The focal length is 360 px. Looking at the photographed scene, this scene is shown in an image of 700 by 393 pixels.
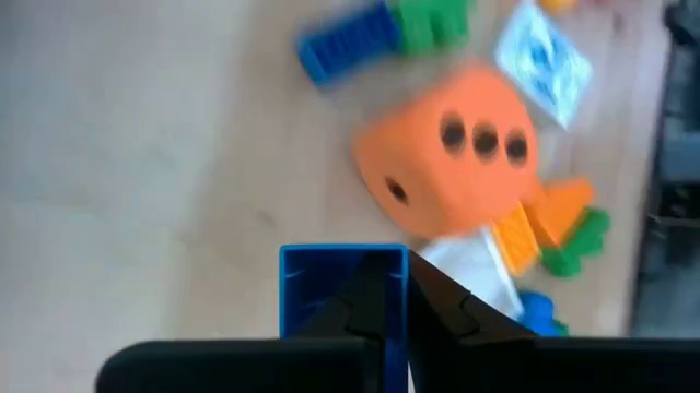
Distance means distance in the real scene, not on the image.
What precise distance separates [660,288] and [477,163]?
34.1 cm

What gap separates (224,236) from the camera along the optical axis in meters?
0.21

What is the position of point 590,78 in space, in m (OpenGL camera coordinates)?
(0.227, 0.117, -0.335)

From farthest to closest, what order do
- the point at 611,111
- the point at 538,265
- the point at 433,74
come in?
the point at 611,111
the point at 538,265
the point at 433,74

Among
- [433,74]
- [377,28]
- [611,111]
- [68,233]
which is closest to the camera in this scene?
[68,233]

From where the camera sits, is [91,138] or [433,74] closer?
[91,138]

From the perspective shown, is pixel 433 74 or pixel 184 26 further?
pixel 433 74

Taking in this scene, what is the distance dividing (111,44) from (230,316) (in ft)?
0.55

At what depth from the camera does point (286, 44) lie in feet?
0.74

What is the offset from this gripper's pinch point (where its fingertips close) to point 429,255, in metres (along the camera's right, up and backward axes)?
(0.043, -0.020, -0.137)

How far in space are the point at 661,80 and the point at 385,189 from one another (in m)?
0.37

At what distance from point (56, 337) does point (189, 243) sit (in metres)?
0.08

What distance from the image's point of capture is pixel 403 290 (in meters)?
0.09

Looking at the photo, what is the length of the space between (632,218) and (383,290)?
0.41m

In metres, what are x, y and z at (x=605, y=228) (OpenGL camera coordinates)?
(0.217, -0.024, -0.301)

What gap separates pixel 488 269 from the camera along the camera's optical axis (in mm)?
268

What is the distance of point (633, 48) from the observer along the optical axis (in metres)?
0.36

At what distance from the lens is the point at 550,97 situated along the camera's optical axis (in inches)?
11.32

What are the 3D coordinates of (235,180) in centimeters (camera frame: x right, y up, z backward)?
(-7.2, 1.2, -21.6)

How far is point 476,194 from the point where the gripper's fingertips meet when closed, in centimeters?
9.9

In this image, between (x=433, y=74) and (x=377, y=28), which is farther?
(x=433, y=74)

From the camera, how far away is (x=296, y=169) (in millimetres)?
231

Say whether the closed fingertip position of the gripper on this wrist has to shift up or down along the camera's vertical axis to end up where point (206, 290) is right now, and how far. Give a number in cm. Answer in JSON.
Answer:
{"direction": "down", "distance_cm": 3.5}

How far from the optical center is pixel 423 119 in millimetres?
178

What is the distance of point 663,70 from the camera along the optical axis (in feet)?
1.25

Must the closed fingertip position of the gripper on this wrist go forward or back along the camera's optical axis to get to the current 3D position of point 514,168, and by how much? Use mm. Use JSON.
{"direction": "forward", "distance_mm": 88}

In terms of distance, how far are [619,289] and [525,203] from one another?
0.608 ft
